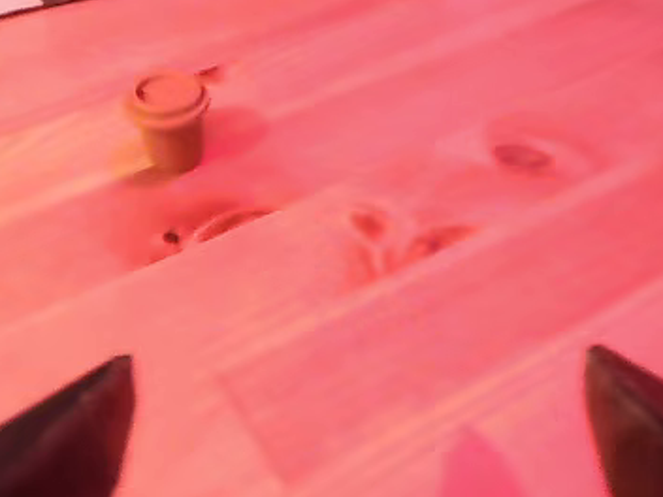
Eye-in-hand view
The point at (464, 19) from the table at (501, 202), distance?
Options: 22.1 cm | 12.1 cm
12.1 cm
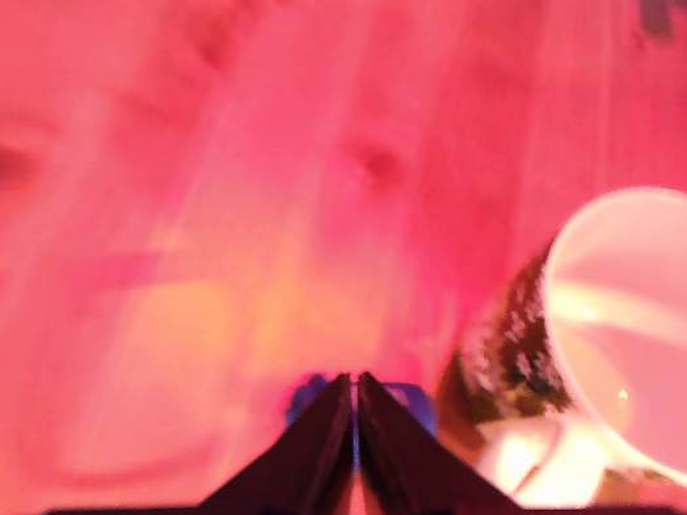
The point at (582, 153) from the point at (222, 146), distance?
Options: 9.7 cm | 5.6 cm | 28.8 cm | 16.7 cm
16.7 cm
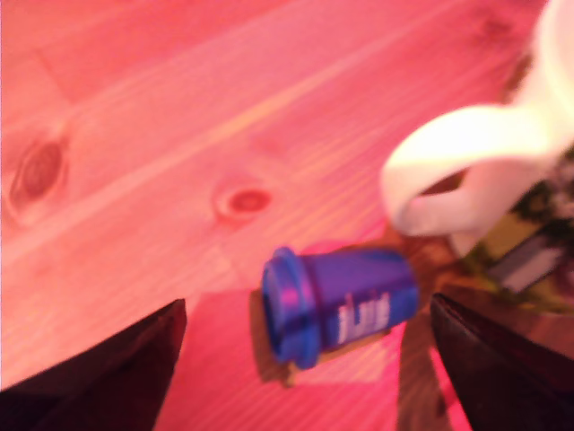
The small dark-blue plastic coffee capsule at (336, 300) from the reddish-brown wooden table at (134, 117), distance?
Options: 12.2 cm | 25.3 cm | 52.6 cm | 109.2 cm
12.2 cm
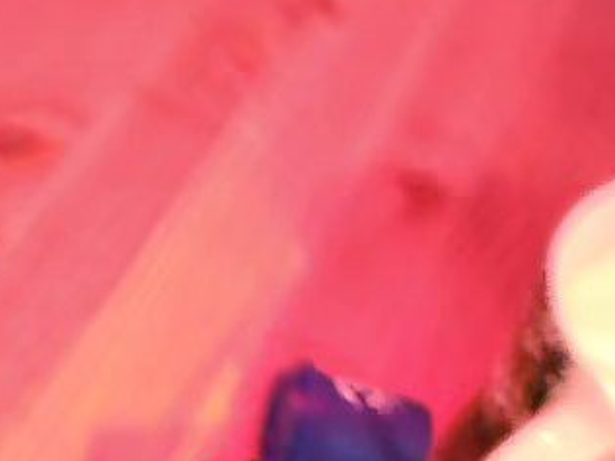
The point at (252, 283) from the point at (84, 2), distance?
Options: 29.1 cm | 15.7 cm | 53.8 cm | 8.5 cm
15.7 cm
